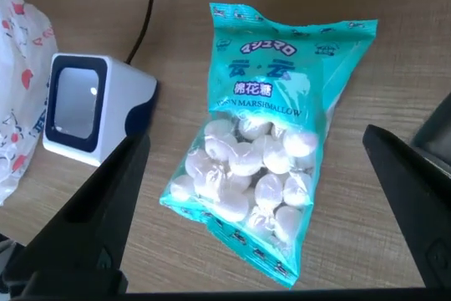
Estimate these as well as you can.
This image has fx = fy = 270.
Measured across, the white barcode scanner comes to 105 mm.
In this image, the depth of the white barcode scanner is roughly 253 mm.
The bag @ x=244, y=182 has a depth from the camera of 212 mm.
